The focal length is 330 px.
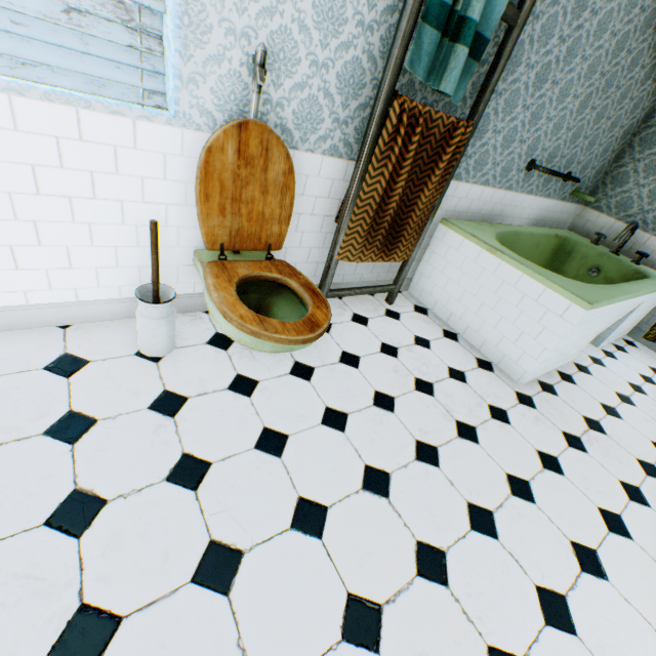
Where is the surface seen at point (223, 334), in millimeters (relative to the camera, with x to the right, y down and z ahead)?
(-719, 46, 2268)

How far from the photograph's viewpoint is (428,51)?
1.87 m

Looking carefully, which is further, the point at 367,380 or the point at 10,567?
the point at 367,380

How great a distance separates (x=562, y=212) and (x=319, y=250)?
3869 mm

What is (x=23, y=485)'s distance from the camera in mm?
1277

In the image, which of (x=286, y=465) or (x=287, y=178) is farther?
(x=287, y=178)

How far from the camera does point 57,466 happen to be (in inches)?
53.5

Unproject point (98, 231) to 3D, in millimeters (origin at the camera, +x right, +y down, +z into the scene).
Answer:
(-1220, -516, 1746)

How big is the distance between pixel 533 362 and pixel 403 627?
218cm

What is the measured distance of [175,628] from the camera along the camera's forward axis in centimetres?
108

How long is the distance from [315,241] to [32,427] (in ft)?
6.50

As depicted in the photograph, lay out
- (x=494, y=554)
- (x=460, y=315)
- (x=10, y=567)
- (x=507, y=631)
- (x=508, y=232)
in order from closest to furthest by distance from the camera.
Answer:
(x=10, y=567), (x=507, y=631), (x=494, y=554), (x=460, y=315), (x=508, y=232)

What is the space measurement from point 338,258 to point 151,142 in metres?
1.34

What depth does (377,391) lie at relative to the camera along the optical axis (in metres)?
2.25

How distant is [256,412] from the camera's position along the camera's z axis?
1.84 meters

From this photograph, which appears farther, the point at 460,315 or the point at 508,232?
the point at 508,232

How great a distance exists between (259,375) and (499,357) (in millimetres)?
2125

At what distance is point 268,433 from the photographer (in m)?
1.76

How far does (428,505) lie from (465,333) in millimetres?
1875

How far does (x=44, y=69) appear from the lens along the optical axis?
4.36 ft

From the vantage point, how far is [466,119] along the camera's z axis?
2.39 m

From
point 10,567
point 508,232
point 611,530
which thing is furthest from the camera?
point 508,232

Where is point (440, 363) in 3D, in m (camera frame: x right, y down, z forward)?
(0.93, 0.29, 2.72)
